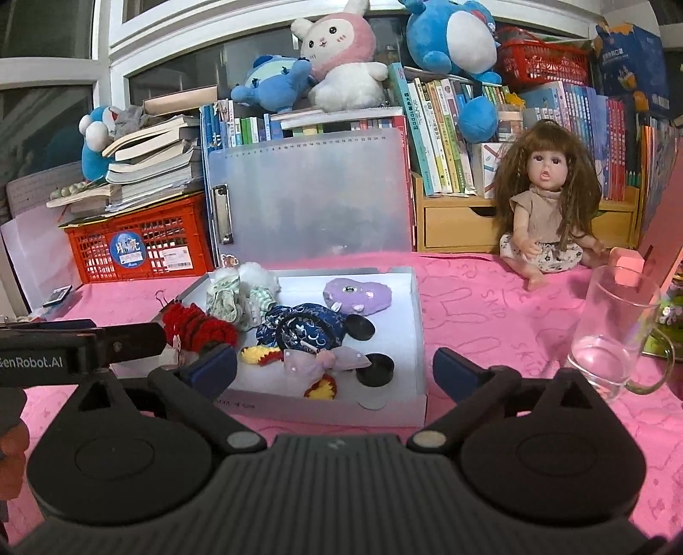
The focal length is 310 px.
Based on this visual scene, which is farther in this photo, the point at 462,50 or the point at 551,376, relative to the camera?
the point at 462,50

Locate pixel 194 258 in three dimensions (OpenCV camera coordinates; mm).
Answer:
(-259, -24, 537)

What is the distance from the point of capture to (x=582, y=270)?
390mm

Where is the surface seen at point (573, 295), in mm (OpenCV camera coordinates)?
(317, 32, 342)

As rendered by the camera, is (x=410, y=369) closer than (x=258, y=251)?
Yes

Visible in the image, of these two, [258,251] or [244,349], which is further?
[258,251]

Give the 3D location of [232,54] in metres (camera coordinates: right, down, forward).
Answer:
(-0.262, -0.541, 0.627)

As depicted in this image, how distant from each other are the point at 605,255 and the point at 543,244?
129mm

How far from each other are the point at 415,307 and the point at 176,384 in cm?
29.8

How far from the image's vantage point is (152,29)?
1.742ft

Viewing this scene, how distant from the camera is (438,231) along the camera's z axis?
0.515m

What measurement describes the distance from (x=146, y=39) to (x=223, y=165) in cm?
54.2

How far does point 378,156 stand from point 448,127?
16.2 centimetres

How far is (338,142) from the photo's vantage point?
0.475m

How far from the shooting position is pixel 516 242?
40.0 centimetres

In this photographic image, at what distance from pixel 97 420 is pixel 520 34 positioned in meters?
0.741

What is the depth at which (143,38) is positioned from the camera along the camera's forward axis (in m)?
0.545

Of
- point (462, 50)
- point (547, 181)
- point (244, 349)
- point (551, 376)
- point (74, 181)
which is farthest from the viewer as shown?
point (74, 181)

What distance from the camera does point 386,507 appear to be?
1.53 inches

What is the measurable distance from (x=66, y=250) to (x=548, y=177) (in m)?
0.948

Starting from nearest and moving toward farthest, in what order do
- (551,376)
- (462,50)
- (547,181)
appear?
1. (551,376)
2. (547,181)
3. (462,50)

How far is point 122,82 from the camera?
61.4 centimetres

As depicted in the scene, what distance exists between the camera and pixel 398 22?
0.547m
